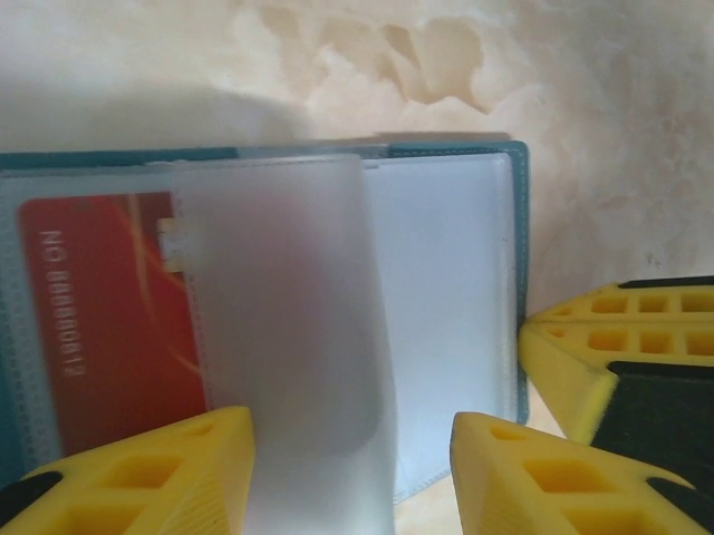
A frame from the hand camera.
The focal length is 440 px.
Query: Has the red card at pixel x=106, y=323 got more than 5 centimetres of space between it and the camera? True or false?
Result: True
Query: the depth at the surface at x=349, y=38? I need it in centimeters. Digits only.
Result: 11.5
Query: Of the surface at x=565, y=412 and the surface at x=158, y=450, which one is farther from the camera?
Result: surface at x=565, y=412
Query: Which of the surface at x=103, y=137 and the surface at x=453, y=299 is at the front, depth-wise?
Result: surface at x=103, y=137
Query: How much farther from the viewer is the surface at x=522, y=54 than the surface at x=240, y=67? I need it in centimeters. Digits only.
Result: 5.2
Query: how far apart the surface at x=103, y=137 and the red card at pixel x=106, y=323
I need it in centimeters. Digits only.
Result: 3.7
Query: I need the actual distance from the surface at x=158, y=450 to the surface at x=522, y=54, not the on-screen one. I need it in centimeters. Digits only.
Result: 16.2
